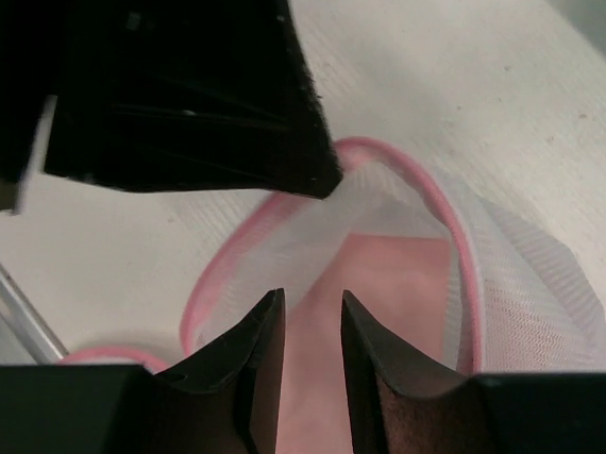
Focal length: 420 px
Point 233,371 or point 458,102, farther from camera? Tell me briefly.
Point 458,102, by depth.
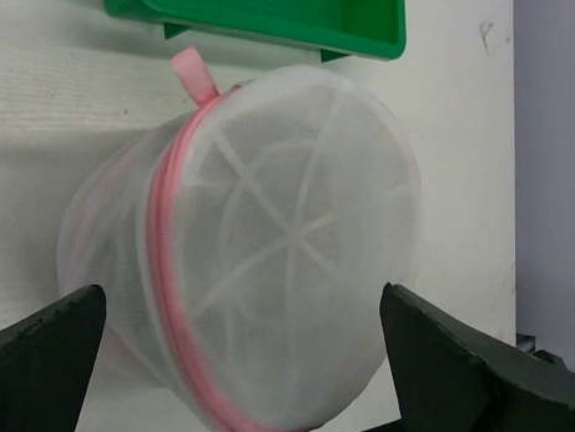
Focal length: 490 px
Point 142,406 or point 56,144, farther from camera? Tell me briefly.
Point 142,406, by depth.
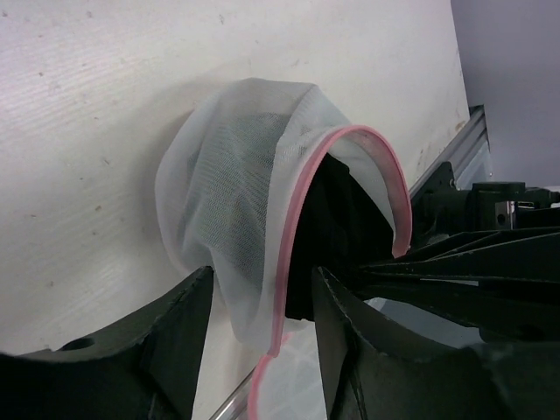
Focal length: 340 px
Point 24,268 or point 183,376, farther from camera? Tell me briefly.
Point 24,268, by depth.
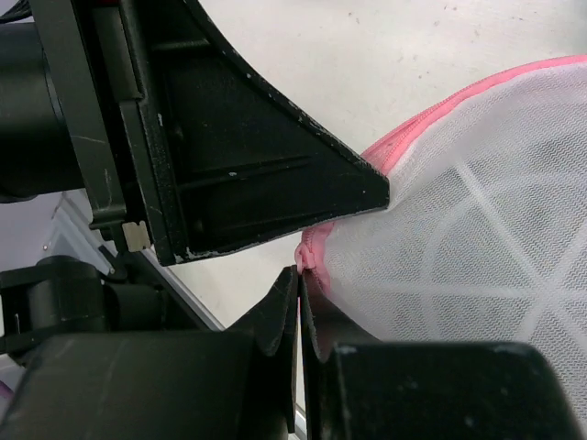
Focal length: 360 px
Point 16,90 or point 168,295, farther from camera? Tell me briefly.
Point 168,295, by depth.
